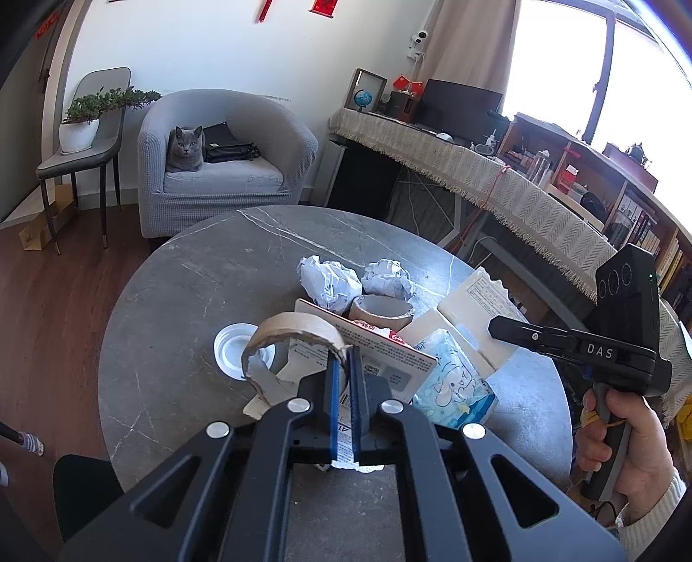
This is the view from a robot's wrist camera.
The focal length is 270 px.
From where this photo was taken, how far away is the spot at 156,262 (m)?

Maybe 0.201 m.

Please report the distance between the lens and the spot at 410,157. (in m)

1.066 m from the camera.

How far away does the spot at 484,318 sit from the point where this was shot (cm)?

Roughly 20.2 cm.

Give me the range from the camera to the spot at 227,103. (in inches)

40.5 in.

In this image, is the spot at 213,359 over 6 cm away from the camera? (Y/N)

Y

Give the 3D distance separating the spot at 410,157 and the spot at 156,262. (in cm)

113.1 cm

